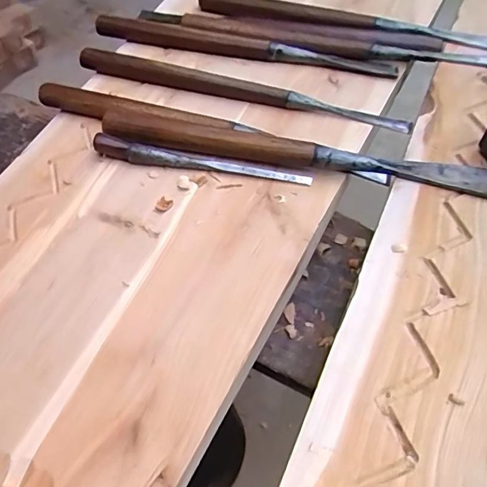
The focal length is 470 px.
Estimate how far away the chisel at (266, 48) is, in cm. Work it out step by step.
Edges: (96, 23), (398, 75)
True span ≈ 25.6 cm
Span in pixels = √((398 − 96)² + (75 − 23)²) = 306 px
Depth = focal length × true span / span in pixels = 470 × 25.6 / 306 = 39.3 cm
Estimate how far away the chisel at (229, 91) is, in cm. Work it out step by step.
Edges: (79, 56), (411, 123)
True span ≈ 25.6 cm
Span in pixels = √((411 − 79)² + (123 − 56)²) = 339 px
Depth = focal length × true span / span in pixels = 470 × 25.6 / 339 = 35.5 cm
